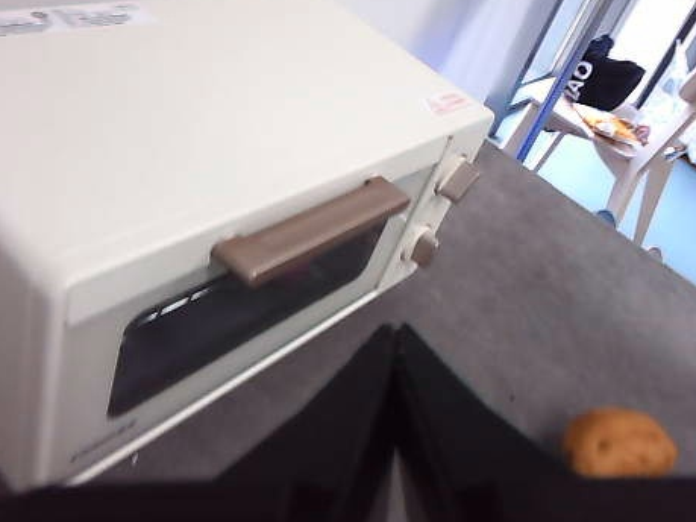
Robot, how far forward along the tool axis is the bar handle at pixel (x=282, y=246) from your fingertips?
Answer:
around 21.4cm
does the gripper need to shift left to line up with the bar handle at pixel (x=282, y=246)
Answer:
yes
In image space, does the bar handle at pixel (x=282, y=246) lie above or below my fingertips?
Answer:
above
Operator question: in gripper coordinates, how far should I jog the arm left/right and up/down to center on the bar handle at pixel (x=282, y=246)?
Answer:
5.7cm to the left; 6.9cm down
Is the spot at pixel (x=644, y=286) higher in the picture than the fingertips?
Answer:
yes
